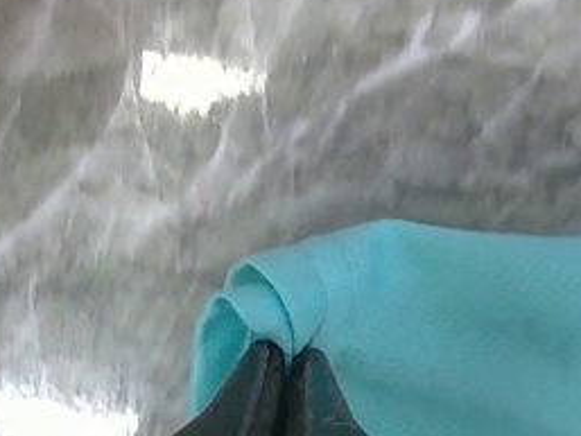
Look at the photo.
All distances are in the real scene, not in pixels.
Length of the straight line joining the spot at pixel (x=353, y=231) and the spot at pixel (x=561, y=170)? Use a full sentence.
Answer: Measured in 3D, the distance from the spot at pixel (x=353, y=231) to the spot at pixel (x=561, y=170) is 0.044 m.
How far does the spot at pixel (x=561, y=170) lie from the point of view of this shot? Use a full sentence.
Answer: The distance from the camera to the spot at pixel (x=561, y=170) is 0.168 m.
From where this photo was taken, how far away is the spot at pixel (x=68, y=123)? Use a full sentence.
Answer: The range from the camera to the spot at pixel (x=68, y=123) is 0.167 m.
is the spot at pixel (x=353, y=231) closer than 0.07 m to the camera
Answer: no
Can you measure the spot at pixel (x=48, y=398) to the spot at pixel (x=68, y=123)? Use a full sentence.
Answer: Going straight from the spot at pixel (x=48, y=398) to the spot at pixel (x=68, y=123) covers 0.053 m.
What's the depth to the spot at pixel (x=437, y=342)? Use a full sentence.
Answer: The estimated depth of the spot at pixel (x=437, y=342) from the camera is 0.153 m.
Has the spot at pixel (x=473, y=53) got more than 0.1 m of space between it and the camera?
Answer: yes
